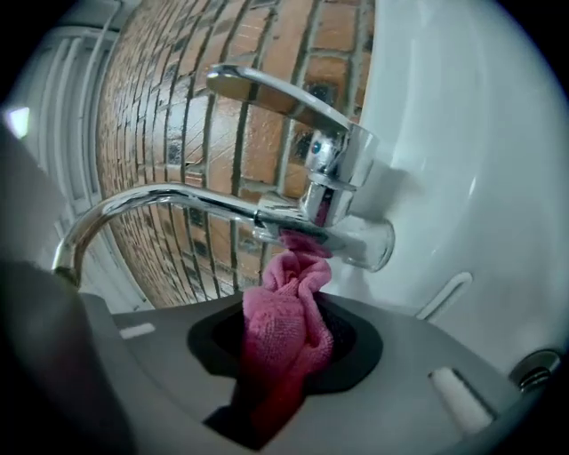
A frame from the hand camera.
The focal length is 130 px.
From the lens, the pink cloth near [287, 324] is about 6.6cm away.
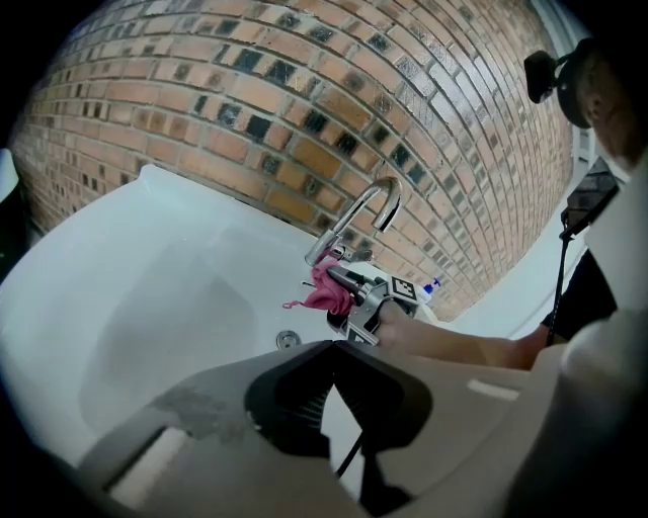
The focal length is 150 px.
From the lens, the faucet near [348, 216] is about 30.9cm away.
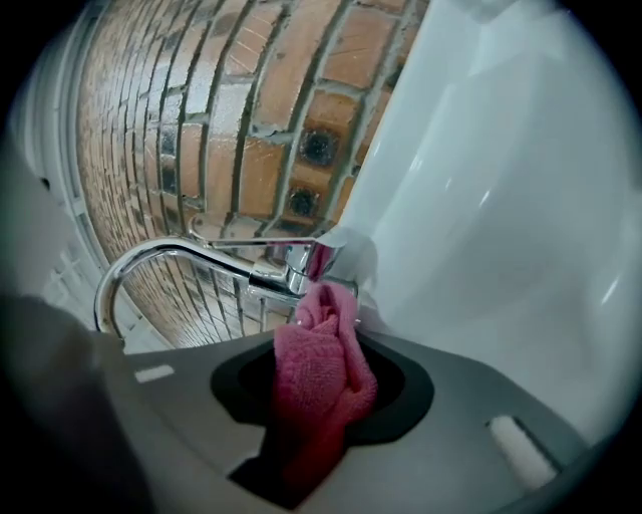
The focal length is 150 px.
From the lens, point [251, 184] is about 16.7cm away.
